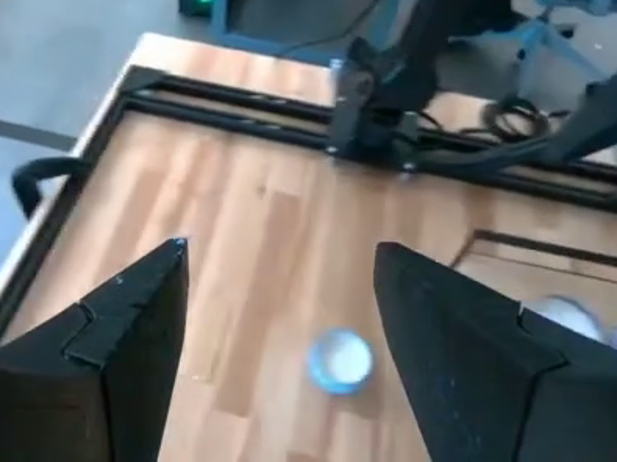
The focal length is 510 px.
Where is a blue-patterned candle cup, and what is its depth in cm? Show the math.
Pixel: (341, 358)
Edge pixels: (308, 362), (372, 362)
Size in the image = 372 - 308 = 64 px
True size ≈ 6.6 cm
Distance = focal length · true size / size in the image = 510 · 6.6 / 64 = 52.6 cm
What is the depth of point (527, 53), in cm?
239.1
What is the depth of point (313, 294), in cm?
59.9
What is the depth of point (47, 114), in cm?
197.3
